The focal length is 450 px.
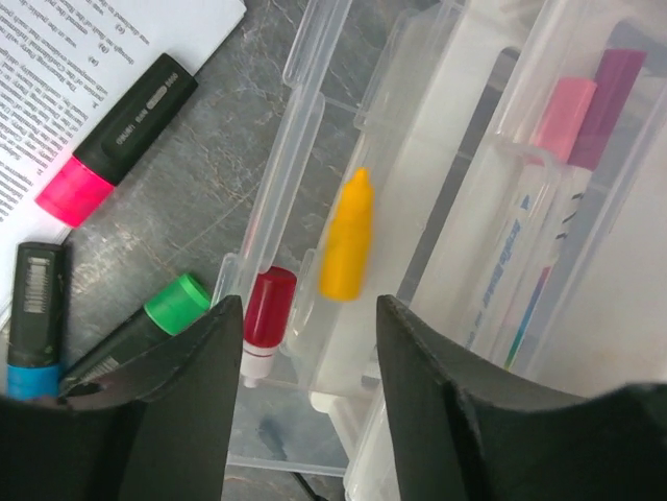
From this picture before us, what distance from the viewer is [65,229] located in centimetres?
25.0

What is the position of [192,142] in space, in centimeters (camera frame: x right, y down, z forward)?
(-8.4, -6.4, 26.2)

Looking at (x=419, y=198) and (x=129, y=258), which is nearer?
(x=419, y=198)

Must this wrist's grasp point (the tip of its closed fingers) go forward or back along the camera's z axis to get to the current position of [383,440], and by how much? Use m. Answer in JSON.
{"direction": "forward", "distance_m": 0.034}

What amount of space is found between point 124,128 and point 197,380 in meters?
0.20

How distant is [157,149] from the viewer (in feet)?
0.85

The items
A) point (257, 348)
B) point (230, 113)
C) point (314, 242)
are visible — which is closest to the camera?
point (257, 348)

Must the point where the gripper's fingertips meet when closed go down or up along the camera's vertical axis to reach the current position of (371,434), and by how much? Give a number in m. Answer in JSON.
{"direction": "down", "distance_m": 0.058}

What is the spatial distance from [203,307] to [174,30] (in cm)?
15.8

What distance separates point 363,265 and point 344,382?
0.07m

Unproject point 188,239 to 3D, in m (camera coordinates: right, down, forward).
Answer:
(-0.091, -0.007, 0.277)

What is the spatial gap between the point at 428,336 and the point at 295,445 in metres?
0.27

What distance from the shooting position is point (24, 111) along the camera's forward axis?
0.744 ft

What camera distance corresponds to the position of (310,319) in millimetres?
314

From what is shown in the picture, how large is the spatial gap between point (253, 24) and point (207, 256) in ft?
0.46

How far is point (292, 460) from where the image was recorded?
1.128 feet

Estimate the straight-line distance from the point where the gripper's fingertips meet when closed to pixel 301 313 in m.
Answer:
0.16

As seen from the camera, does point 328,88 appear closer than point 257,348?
No

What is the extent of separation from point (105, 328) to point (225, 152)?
13.3 centimetres

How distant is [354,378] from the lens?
0.817ft

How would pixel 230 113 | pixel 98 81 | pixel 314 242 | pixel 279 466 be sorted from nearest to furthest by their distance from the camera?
pixel 98 81, pixel 230 113, pixel 314 242, pixel 279 466

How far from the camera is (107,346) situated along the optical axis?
0.27 metres

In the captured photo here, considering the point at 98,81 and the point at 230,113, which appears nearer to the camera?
the point at 98,81

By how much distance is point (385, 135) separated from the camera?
0.967ft

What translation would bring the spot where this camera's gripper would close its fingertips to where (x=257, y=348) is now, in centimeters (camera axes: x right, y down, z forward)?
(-2.7, 2.7, 5.6)

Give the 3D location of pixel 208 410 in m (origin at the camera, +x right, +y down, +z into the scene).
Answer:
(-0.024, 0.031, 0.086)

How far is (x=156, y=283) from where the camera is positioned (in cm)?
27.8
